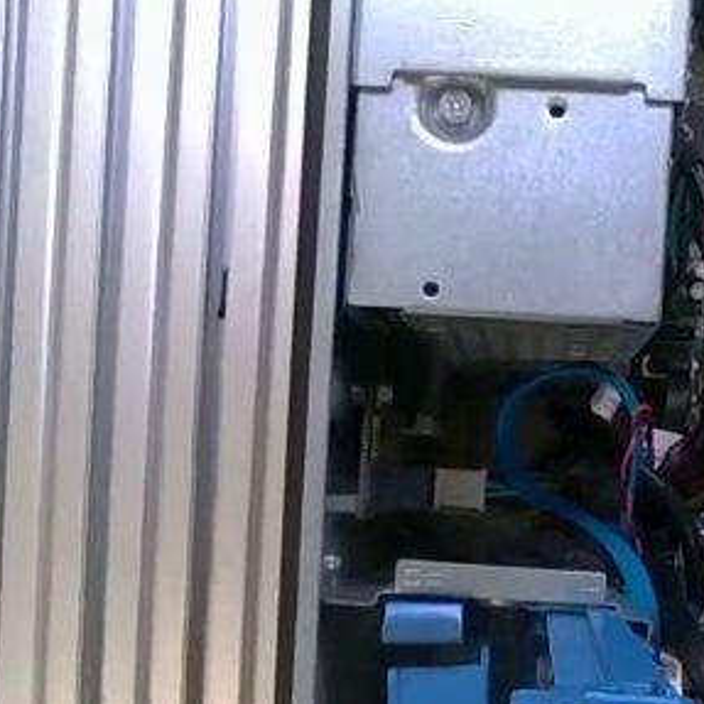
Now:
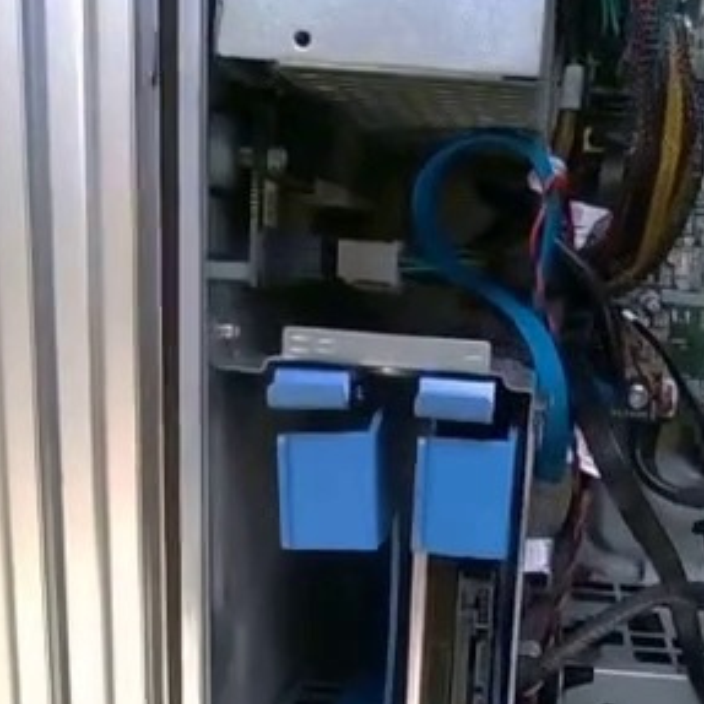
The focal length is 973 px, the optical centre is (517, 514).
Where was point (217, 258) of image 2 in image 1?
[330, 493]
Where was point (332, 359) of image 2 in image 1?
[443, 591]
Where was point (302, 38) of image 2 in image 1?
[431, 288]
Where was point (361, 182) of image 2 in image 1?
[442, 411]
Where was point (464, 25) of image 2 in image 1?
[586, 276]
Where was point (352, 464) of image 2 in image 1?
[463, 699]
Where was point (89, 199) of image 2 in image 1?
[151, 426]
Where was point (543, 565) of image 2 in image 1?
out of view
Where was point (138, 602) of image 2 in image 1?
out of view
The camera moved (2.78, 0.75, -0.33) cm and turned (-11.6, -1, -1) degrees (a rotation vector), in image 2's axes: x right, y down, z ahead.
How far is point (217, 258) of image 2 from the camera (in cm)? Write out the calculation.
Match in image 1: (330, 493)
Lens distortion: small
Without the rotation = (330, 493) rotated by (11.6, 1, 1) degrees = (345, 289)
Shift in x = 345 - 217 = 128 px
Pixels from centre = 345 - 517 = -172 px
Depth = (focal length * move right - pixels from centre * move ahead) / shift = (973 * 2.78 - (-172) * (-0.33)) / 128 = (2704.94 - 56.76) / 128 = 2648.18 / 128 = 20.7 cm
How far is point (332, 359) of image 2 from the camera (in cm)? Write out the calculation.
Match in image 1: (443, 591)
Lens distortion: small
Without the rotation = (443, 591) rotated by (11.6, 1, 1) degrees = (460, 392)
Shift in x = 460 - 332 = 128 px
Pixels from centre = 460 - 517 = -57 px
Depth = (focal length * move right - pixels from centre * move ahead) / shift = (973 * 2.78 - (-57) * (-0.33)) / 128 = (2704.94 - 18.81) / 128 = 2686.13 / 128 = 21.0 cm
